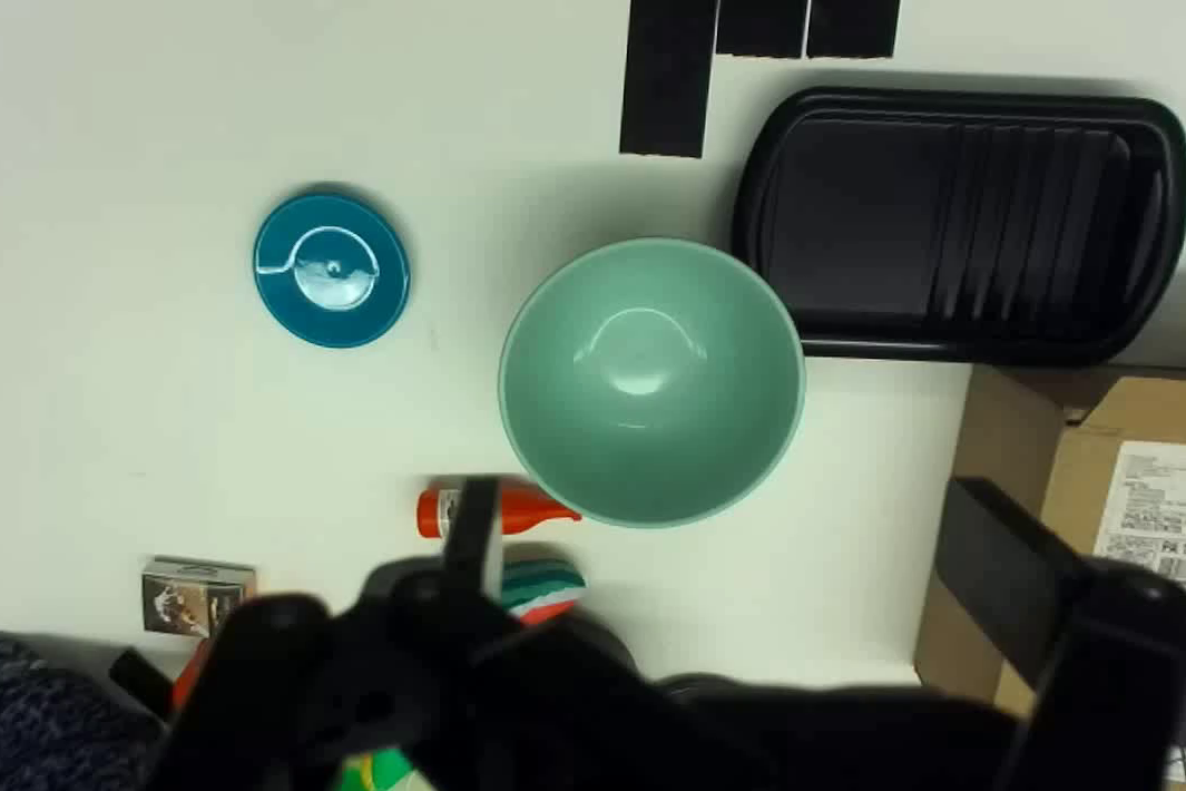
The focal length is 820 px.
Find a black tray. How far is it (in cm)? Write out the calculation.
Position in the image: (958, 224)
Endpoints: (733, 218), (1184, 236)
Size in the image = √((1184 − 733)² + (236 − 218)²) = 451 px
Real size ≈ 25.8 cm
Depth = focal length × real size / size in the image = 820 × 25.8 / 451 = 46.9 cm
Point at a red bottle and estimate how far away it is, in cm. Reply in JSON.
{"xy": [521, 509], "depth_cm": 54.2}
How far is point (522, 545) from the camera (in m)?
0.58
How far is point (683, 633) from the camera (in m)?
0.59
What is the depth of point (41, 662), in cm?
60.2
